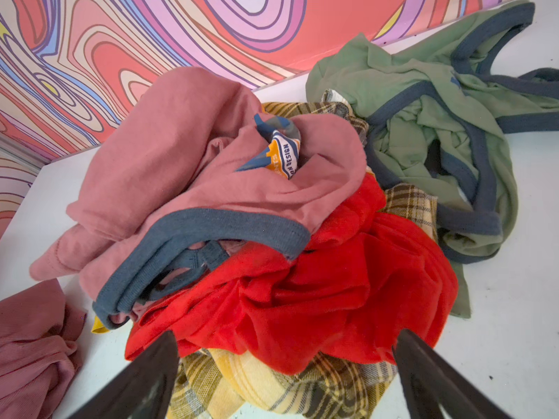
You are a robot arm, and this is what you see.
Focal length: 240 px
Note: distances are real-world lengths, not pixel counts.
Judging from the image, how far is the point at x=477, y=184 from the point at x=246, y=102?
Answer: Straight line: 24.1 cm.
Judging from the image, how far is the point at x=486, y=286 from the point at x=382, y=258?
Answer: Straight line: 11.2 cm.
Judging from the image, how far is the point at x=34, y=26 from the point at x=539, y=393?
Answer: Straight line: 79.5 cm.
